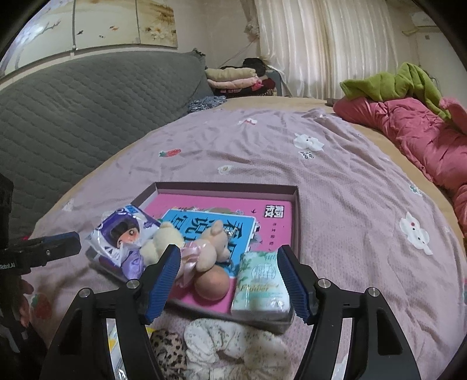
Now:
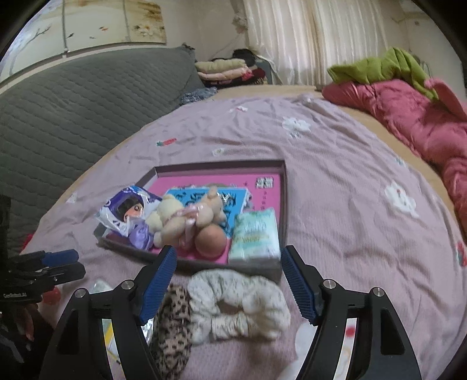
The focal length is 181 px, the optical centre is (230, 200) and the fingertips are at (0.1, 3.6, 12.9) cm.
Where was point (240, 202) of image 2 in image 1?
[247, 234]
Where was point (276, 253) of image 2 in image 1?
[285, 307]
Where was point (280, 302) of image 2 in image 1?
[285, 360]
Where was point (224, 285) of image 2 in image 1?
[225, 338]
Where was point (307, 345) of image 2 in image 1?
out of view
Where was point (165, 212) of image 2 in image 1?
[162, 244]
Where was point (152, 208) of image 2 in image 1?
[148, 235]
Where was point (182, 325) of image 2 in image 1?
[178, 374]
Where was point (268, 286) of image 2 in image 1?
[274, 342]
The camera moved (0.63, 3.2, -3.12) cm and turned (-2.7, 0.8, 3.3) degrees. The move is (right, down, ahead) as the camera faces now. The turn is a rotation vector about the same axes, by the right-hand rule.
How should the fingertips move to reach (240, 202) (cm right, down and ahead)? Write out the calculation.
In image 1: (247, 234)
Lens distortion: small
Without the rotation = (247, 234) rotated by (2.7, -0.8, -3.3) degrees = (246, 224)
Shift in y = 224 - 202 = 22 px
Pixels from centre = 224 - 200 = 24 px
Depth = (focal length * move down - pixels from centre * move ahead) / shift = (181 * 3.2 - 24 * (-3.12)) / 22 = (579.2 - (-74.88)) / 22 = 654.08 / 22 = 29.7 cm
Right of the camera = (x - centre x) * depth / focal length = (240 - 230) * 29.7 / 181 = 1.6 cm
Down from the camera = (y - centre y) * depth / focal length = (202 - 200) * 29.7 / 181 = 0.3 cm
Offset = (right, down, depth) - fingertips = (1.6, 0.3, 29.7) - (0.1, 3.6, 12.9) = (1.5, -3.3, 16.8) cm
Between the fingers? no
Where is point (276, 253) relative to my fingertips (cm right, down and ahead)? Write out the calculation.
In image 1: (285, 307)
Lens distortion: too large to triangulate
Depth: about 17.0 cm
Right of the camera: about 4.6 cm
Down from the camera: about 5.3 cm
Offset = (right, down, depth) - fingertips = (4.6, 5.3, 17.0) - (0.1, 3.6, 12.9) = (4.5, 1.7, 4.1) cm
Between the fingers? no
